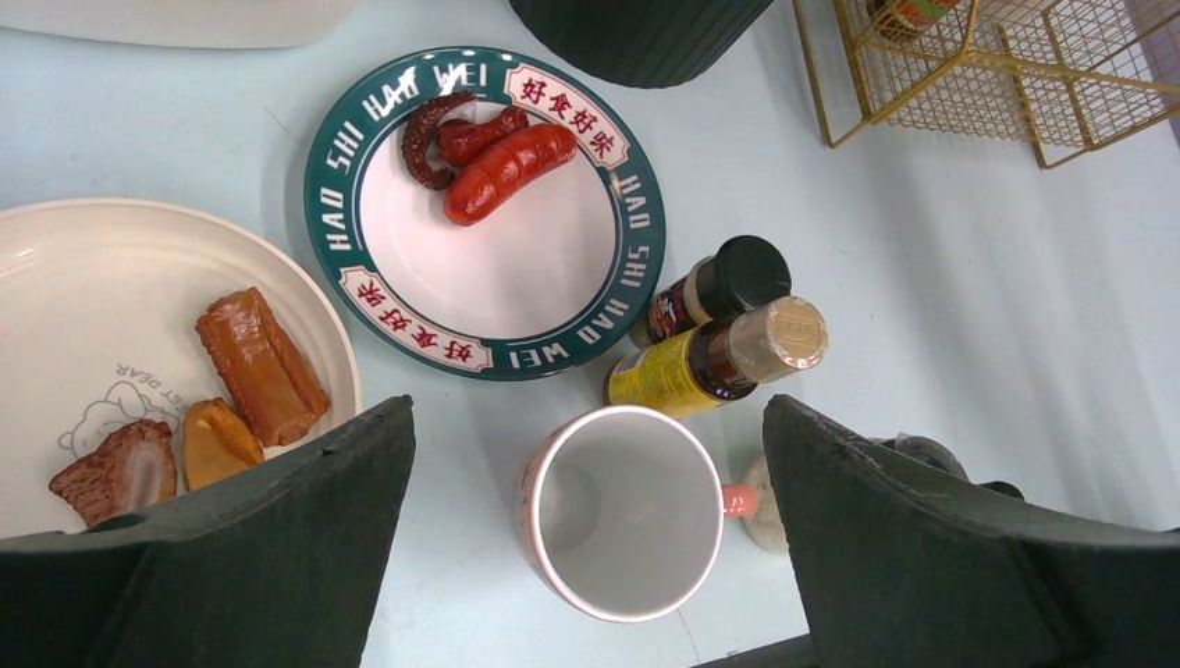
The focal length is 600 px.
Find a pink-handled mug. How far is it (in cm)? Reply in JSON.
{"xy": [628, 501], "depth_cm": 29.6}
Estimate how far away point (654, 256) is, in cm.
35.9
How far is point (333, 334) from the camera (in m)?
0.288
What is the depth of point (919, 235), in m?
0.471
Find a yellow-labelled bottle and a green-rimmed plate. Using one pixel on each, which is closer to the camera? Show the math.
Yellow-labelled bottle: pixel (702, 369), depth ≈ 25.3 cm
Green-rimmed plate: pixel (501, 298), depth ≈ 33.7 cm
Comparison: 25.3 < 33.7
Closer: yellow-labelled bottle
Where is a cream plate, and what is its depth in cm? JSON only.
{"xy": [116, 265], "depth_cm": 27.4}
